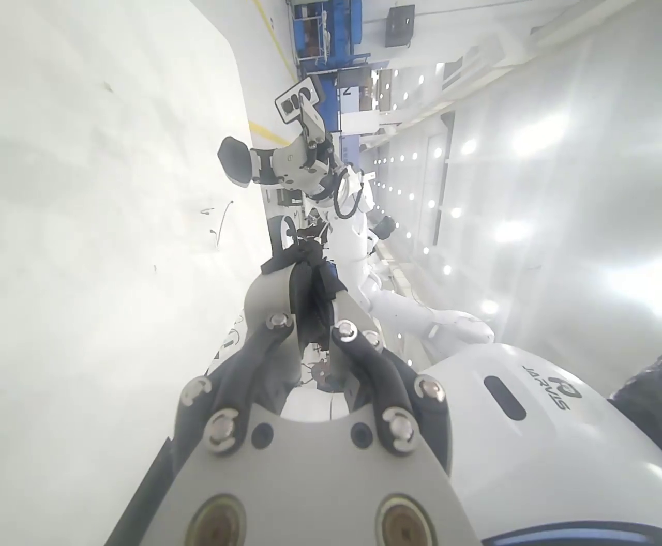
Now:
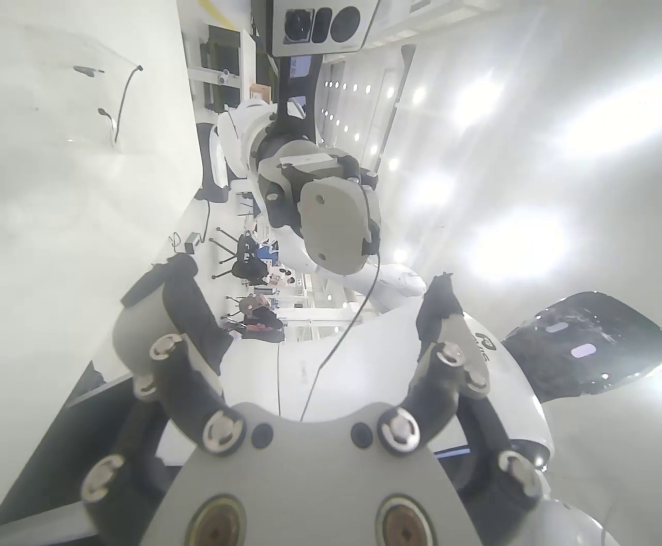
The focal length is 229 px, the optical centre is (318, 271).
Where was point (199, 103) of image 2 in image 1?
[275, 202]
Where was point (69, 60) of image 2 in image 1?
[198, 208]
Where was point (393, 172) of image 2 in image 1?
[458, 220]
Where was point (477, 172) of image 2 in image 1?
[564, 202]
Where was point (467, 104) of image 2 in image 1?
[528, 141]
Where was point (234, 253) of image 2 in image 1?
hidden
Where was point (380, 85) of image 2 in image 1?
[426, 150]
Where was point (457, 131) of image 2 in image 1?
[525, 168]
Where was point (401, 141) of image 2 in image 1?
[460, 191]
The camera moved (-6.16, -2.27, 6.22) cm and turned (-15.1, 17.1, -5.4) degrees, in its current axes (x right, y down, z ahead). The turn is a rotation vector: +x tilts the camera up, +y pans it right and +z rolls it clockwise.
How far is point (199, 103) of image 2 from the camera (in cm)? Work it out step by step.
In image 1: (275, 202)
Lens distortion: small
Without the rotation = (275, 202) rotated by (15.1, -17.1, 5.4) degrees = (197, 106)
Parallax in y = 106 - 103 = 3 px, too small to triangulate
Depth by eye ≈ 246.0 cm
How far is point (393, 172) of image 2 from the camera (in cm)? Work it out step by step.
In image 1: (458, 220)
Lens distortion: small
Without the rotation = (458, 220) rotated by (15.1, -17.1, 5.4) degrees = (390, 173)
Parallax in x = 390 - 393 = -3 px, too small to triangulate
Depth by eye ≈ 527.9 cm
